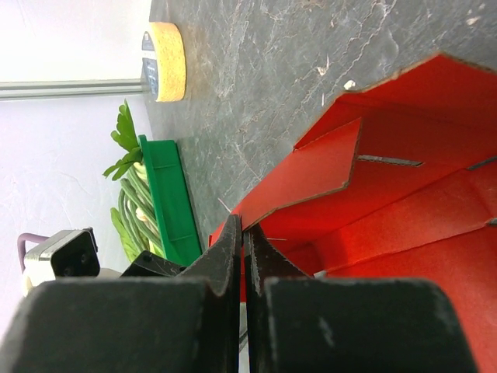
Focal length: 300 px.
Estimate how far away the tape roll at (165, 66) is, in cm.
39.6
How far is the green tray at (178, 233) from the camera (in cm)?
51.7
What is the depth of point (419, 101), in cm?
8.4
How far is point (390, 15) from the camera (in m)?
0.142
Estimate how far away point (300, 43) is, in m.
0.202
